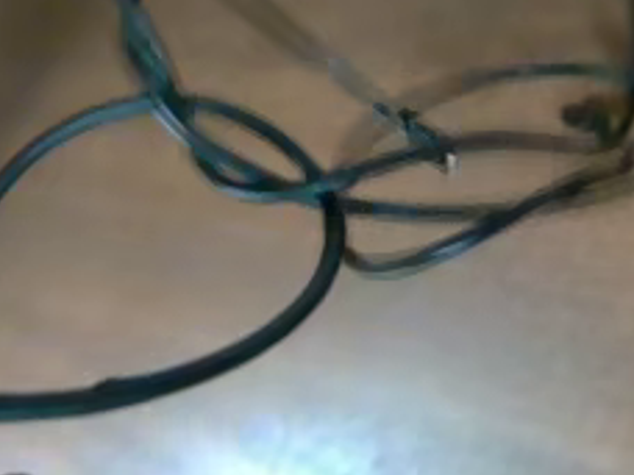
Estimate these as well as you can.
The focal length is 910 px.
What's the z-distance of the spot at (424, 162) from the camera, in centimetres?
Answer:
45.1 cm.
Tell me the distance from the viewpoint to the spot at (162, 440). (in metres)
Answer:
Roughly 0.577 m.
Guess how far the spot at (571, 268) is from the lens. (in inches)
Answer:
Close to 14.9 in.
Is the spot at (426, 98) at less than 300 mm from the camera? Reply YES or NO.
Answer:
NO
